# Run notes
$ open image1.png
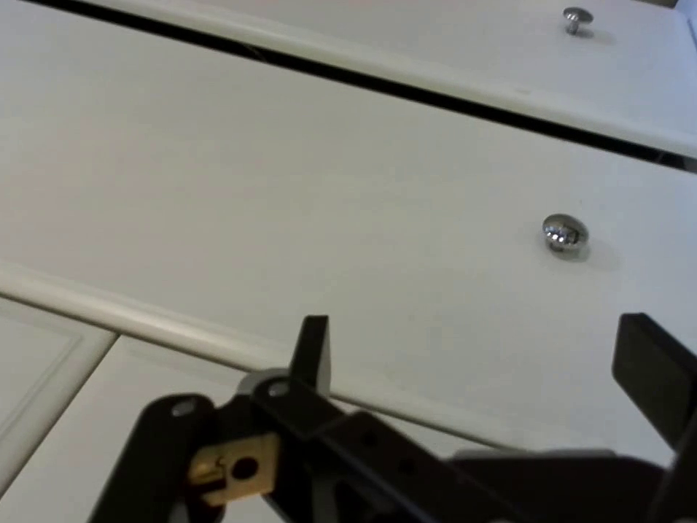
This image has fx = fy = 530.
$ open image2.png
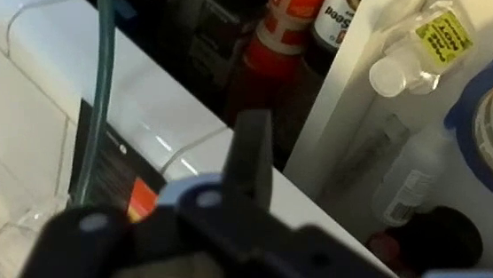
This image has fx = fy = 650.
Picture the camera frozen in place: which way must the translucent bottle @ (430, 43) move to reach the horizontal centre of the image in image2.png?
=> left
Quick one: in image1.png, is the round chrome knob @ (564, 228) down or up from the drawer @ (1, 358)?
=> up
